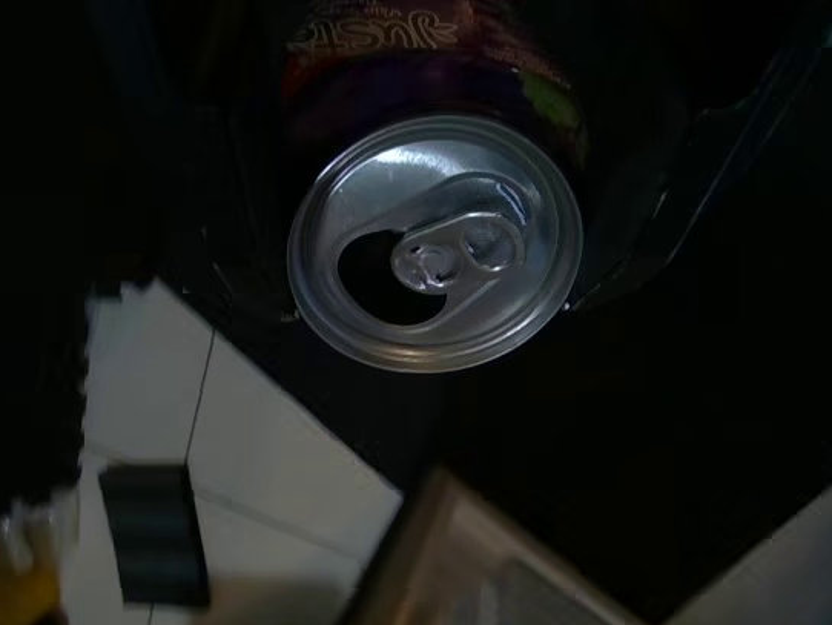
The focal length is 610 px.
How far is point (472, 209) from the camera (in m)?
0.08
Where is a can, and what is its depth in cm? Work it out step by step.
Position in the image: (438, 135)
Opposite edges: (290, 185), (570, 185)
Size in pixels = 570 - 290 = 280 px
Real size ≈ 3.4 cm
Distance = focal length · real size / size in pixels = 610 · 3.4 / 280 = 7.4 cm
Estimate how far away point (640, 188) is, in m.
0.07
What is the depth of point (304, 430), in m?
0.75
